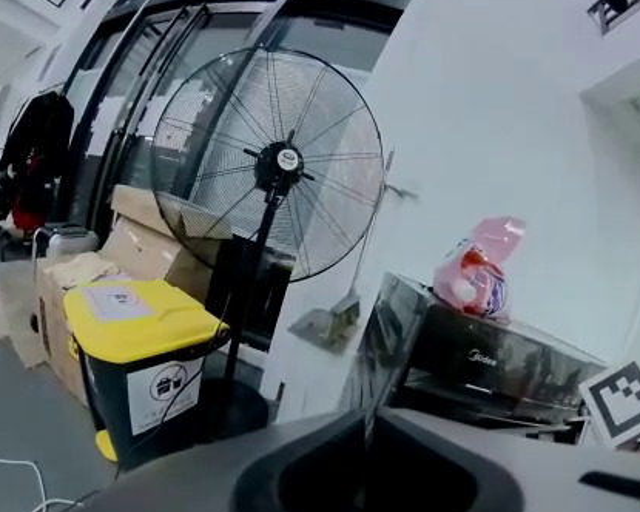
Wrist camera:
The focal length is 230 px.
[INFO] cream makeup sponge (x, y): Not found.
